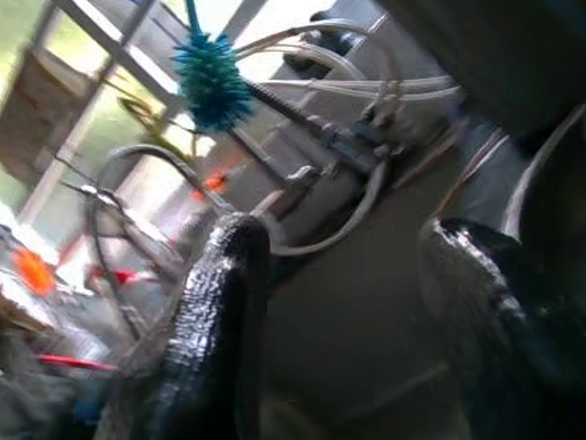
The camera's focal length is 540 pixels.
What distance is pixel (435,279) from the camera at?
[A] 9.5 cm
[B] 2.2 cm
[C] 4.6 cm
A
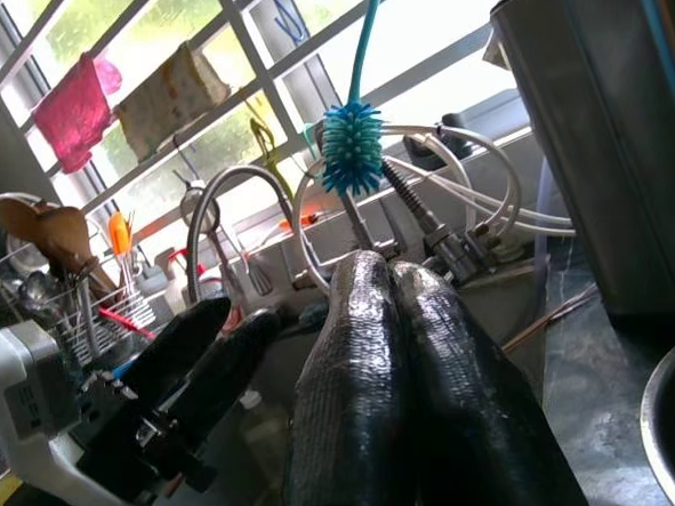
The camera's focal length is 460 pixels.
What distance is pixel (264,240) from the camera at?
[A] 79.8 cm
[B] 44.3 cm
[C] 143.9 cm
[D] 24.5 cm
A
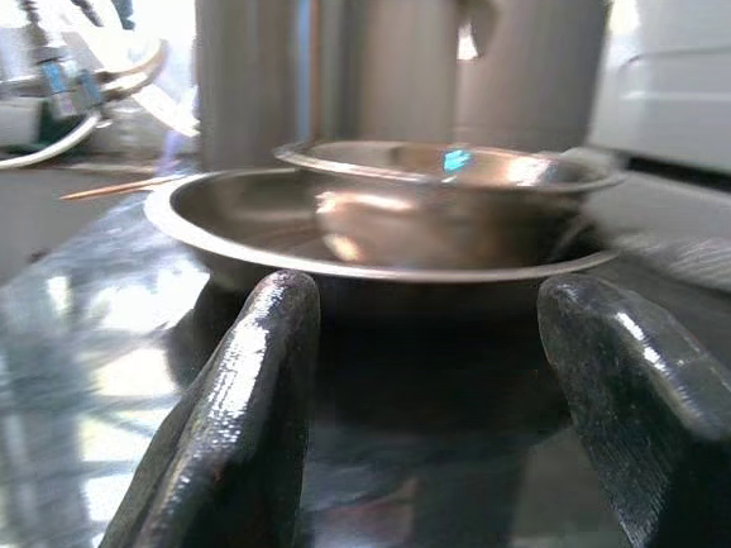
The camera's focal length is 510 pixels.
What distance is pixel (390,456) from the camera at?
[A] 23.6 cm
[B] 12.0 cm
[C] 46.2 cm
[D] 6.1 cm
B
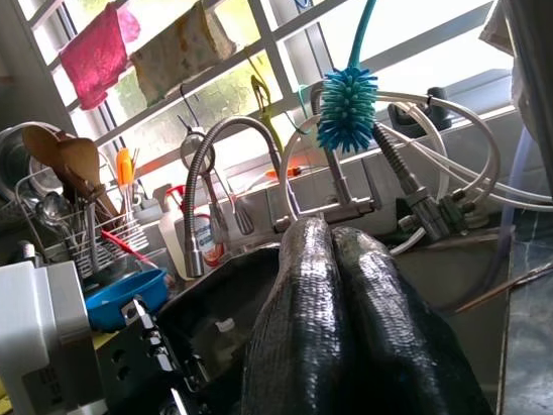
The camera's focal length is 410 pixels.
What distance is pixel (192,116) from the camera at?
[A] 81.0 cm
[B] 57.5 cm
A
